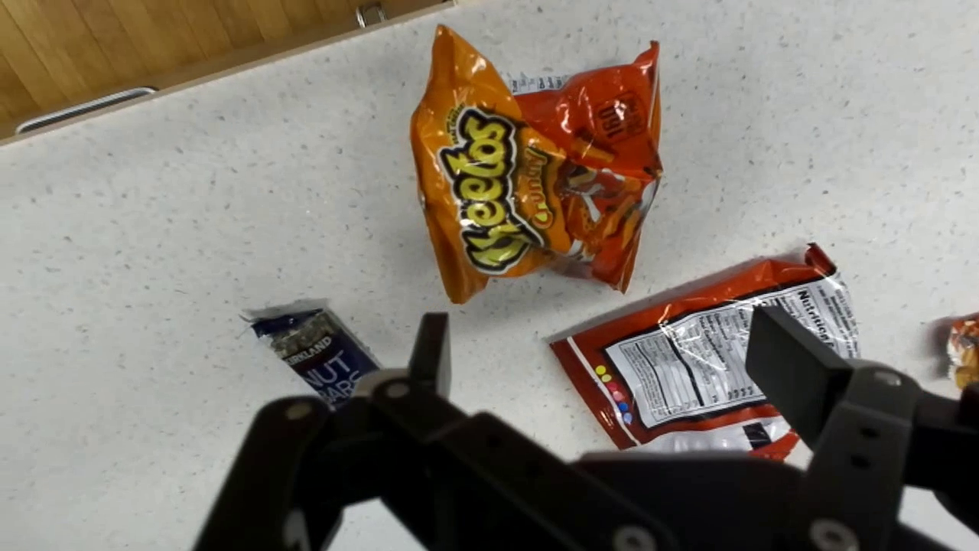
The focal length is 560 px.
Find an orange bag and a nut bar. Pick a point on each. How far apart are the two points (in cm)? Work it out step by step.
Orange bag: at (531, 180), depth ≈ 21.4 cm
Nut bar: at (320, 353), depth ≈ 28.8 cm
Offset in the image plane ≈ 13.0 cm
Depth offset = 28.8 − 21.4 = 7.4 cm
Distance = √(offset in the image plane² + depth offset²) = √(13.0² + 7.4²) = 15.0 cm
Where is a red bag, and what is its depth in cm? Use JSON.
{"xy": [691, 359], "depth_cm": 28.7}
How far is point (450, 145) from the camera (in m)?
0.207
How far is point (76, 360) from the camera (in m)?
0.309
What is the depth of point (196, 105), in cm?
24.2
